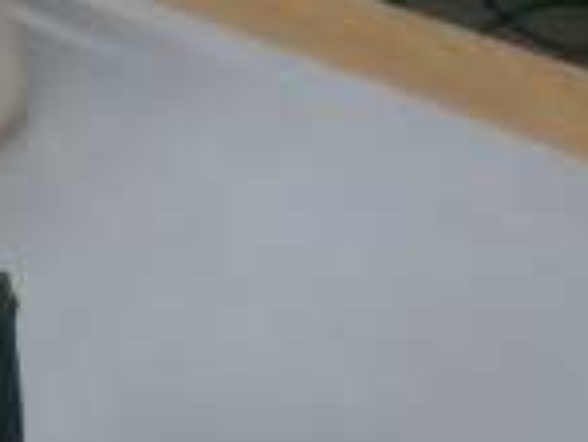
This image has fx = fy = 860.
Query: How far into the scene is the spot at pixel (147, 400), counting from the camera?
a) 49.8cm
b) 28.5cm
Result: b)
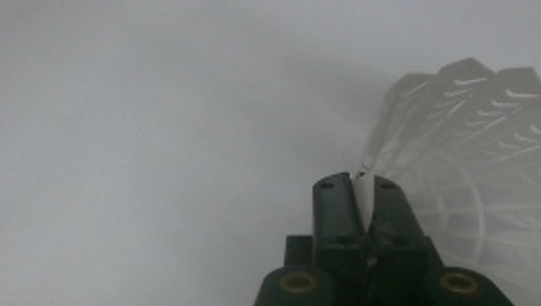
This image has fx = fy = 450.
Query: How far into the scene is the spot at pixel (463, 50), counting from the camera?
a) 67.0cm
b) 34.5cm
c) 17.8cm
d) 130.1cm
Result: c)
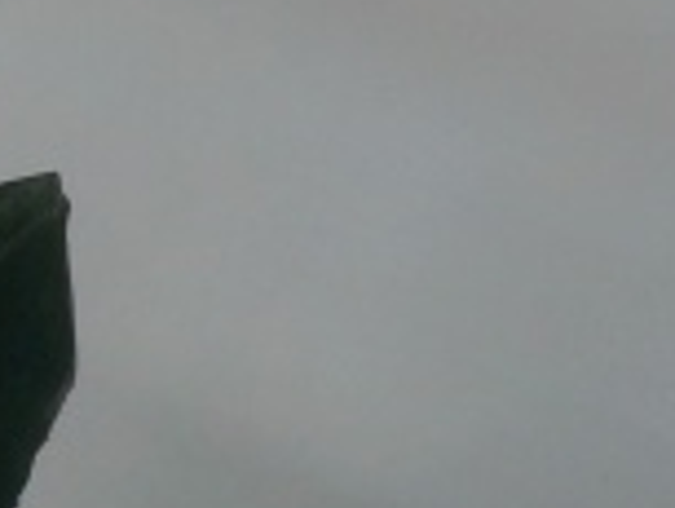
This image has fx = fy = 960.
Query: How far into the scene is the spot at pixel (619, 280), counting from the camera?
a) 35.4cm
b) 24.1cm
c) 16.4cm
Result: b)
